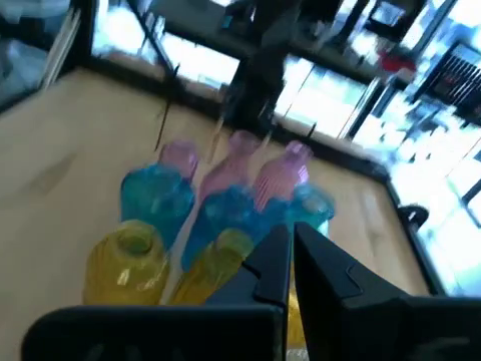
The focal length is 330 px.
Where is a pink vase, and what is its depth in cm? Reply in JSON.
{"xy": [227, 174], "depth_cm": 39.2}
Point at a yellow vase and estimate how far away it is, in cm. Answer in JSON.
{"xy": [127, 264], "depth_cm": 22.7}
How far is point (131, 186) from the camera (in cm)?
30.5
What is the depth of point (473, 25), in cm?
303.4
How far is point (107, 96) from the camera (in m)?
0.628
